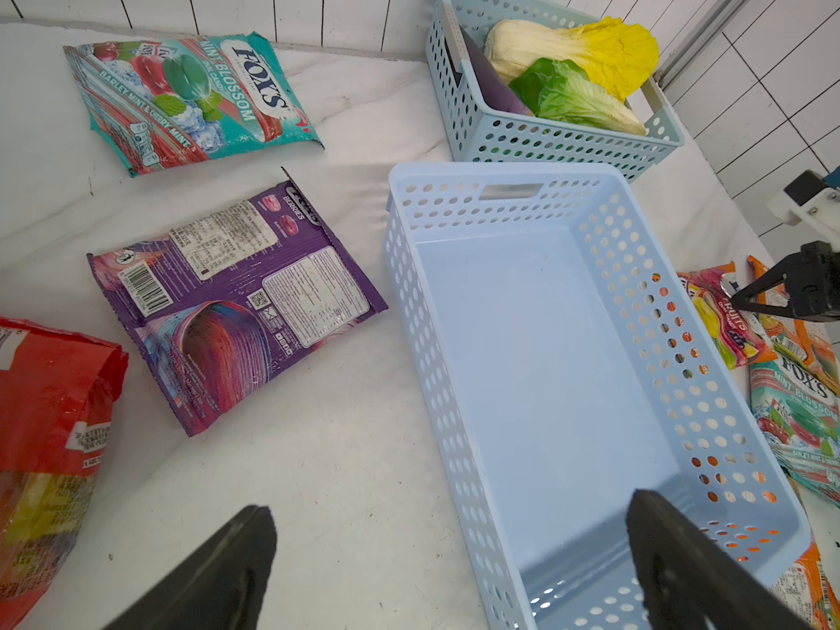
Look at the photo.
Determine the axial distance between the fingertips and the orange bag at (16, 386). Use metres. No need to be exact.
0.08 metres
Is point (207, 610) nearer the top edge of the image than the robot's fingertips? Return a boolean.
False
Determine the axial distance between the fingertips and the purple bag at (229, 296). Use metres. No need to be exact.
0.16 metres
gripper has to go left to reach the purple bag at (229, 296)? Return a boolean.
True
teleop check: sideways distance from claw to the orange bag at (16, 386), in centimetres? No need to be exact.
20 centimetres left
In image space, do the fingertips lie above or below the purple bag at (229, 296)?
Below
